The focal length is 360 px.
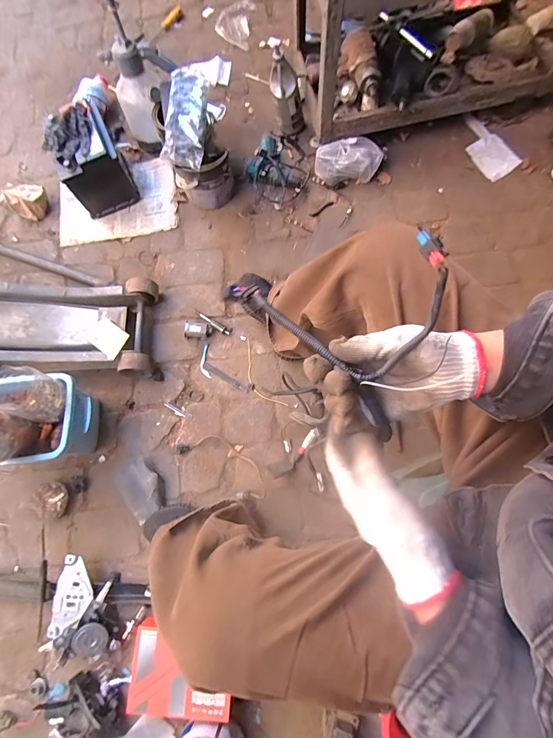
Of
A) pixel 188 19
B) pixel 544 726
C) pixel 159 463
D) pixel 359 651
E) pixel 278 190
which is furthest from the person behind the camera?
pixel 188 19

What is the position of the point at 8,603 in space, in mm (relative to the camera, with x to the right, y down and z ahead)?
(-638, 558, 850)

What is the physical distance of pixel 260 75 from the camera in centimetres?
116.1

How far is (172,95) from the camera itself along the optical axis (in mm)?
917

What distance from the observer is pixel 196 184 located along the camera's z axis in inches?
38.36

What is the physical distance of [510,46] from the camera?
103.2 centimetres

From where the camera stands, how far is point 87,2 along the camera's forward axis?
1.243 meters

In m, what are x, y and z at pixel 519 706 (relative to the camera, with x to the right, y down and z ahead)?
(0.174, 0.242, 0.256)

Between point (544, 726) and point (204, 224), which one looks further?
point (204, 224)

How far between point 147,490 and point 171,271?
1.974 ft

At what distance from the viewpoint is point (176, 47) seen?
120.2 cm

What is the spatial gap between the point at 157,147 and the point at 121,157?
0.414ft

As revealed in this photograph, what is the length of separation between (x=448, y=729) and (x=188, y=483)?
71.7 centimetres

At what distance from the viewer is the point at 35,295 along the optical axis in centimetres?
92.5

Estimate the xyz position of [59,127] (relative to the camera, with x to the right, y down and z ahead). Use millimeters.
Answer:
(-555, -616, 912)

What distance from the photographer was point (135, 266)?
3.436 feet

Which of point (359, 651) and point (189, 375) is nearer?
point (359, 651)

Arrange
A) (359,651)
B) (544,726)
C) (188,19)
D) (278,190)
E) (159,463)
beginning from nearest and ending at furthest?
(544,726) < (359,651) < (159,463) < (278,190) < (188,19)

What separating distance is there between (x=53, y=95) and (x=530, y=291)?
1.611 m

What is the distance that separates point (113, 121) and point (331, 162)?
2.379 feet

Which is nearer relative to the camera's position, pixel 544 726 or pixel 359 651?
pixel 544 726

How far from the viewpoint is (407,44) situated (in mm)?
982

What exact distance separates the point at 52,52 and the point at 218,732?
6.365 feet
